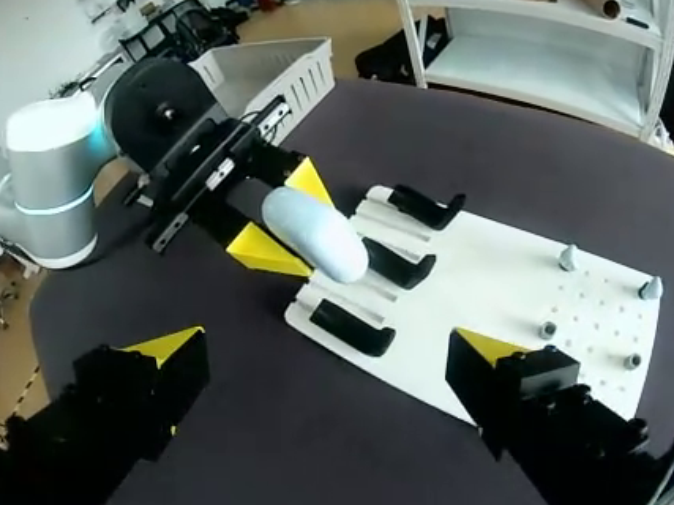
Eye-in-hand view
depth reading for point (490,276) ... 9.6 in
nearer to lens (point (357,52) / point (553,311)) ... point (553,311)
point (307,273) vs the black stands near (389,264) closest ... point (307,273)
